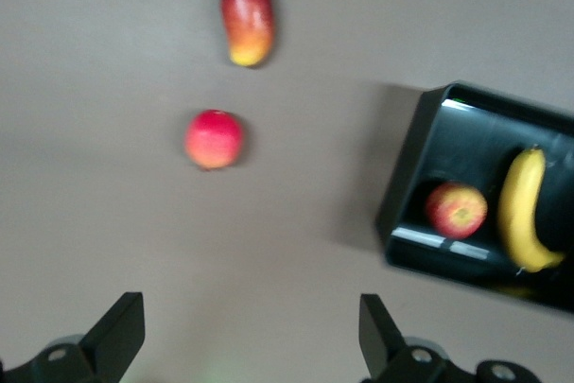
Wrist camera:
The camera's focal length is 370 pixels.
Q: Cropping away the half of the image with the apple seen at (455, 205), which half would be kept, left or right?
a: right
b: left
A: b
Q: Which way would a fan aimed from the apple at the oblong red-yellow fruit seen at (247, 11) push the air, right or left as seen by the camera?
a: right
b: left
A: b
